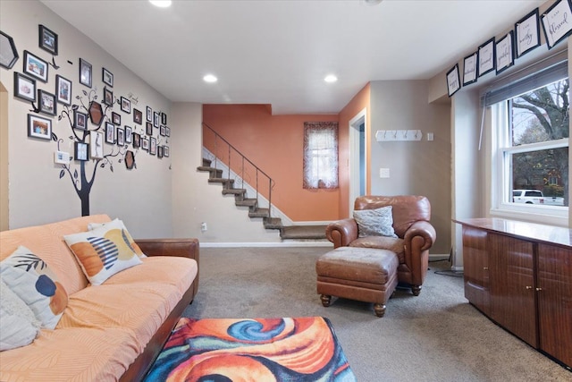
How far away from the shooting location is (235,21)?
2266 mm

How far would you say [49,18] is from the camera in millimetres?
2088

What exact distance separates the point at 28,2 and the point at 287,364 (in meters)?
3.01

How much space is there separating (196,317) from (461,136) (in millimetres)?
3485

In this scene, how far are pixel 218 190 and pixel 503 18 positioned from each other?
4.09 m

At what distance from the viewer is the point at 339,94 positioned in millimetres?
4262

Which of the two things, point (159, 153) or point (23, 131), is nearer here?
point (23, 131)

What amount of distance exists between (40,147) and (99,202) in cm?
80

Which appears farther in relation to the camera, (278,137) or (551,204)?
(278,137)

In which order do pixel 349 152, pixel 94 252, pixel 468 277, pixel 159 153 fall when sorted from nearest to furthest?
pixel 94 252, pixel 468 277, pixel 159 153, pixel 349 152

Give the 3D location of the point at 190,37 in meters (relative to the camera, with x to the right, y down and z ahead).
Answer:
(-0.90, -1.45, 2.51)

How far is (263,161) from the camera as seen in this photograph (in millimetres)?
5609

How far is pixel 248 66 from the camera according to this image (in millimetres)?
3164

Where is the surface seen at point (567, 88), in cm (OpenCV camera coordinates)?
(237, -86, 223)

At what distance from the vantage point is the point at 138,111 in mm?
3426

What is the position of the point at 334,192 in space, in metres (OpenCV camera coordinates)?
(1.03, 0.04, 5.61)

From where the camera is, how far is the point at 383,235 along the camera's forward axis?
2912 mm

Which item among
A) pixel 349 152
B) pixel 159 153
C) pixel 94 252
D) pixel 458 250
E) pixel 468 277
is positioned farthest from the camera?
pixel 349 152

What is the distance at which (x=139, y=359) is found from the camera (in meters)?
1.27

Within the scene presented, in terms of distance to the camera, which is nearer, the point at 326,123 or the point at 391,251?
the point at 391,251

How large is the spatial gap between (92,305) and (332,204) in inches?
184

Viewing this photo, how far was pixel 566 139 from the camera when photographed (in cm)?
224

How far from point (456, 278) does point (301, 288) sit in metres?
1.76
